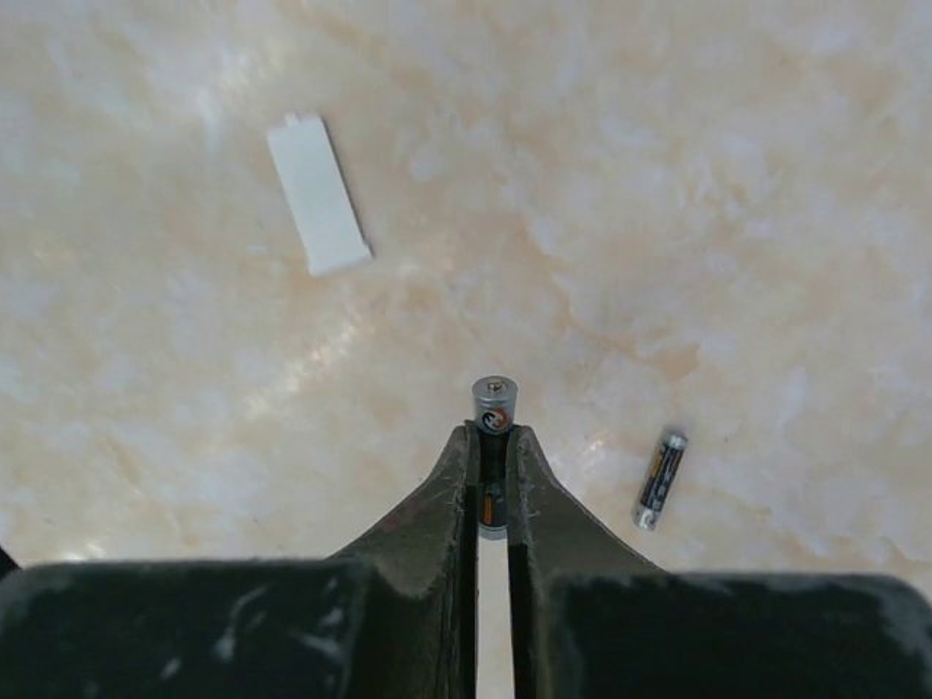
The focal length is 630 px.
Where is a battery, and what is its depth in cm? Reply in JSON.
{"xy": [661, 472], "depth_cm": 26.8}
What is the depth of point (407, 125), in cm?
25.8
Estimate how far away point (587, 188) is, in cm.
26.3
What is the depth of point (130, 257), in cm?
25.9
